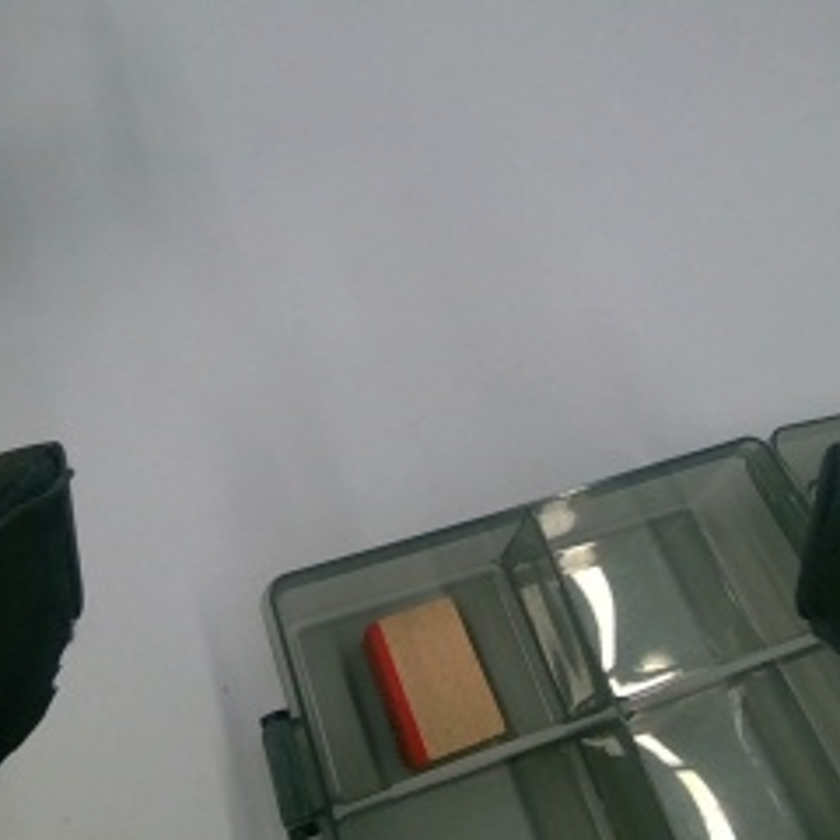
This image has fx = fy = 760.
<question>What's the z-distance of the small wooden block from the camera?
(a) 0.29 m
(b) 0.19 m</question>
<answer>(b)</answer>
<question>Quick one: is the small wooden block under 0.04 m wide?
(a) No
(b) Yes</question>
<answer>(b)</answer>
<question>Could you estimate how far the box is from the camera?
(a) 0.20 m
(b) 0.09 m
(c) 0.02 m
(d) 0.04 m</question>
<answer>(a)</answer>
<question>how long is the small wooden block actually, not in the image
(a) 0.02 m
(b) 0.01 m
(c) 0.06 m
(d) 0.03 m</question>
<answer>(d)</answer>
